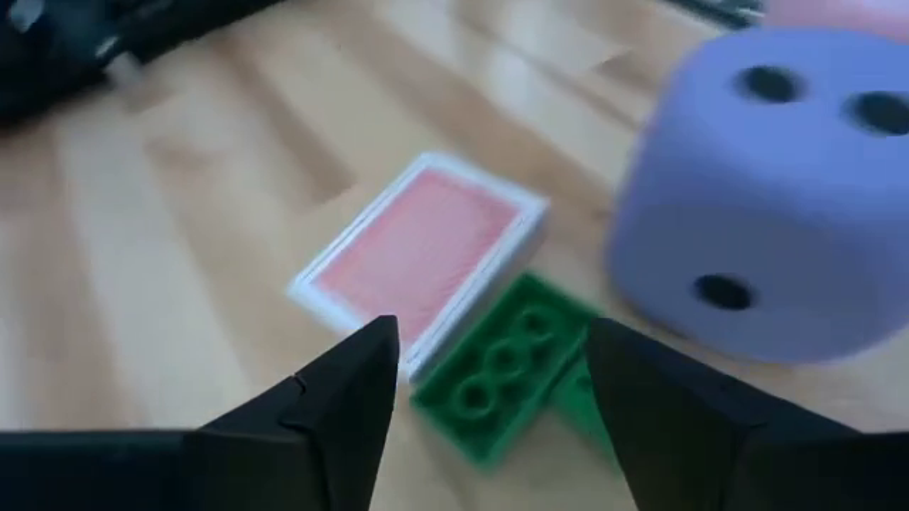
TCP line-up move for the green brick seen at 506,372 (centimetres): 1 to the right; 3 down
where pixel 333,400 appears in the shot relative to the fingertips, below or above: below
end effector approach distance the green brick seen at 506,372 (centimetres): 3
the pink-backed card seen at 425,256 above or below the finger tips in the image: above
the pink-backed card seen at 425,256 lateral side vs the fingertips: left
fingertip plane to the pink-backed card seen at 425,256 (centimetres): 8
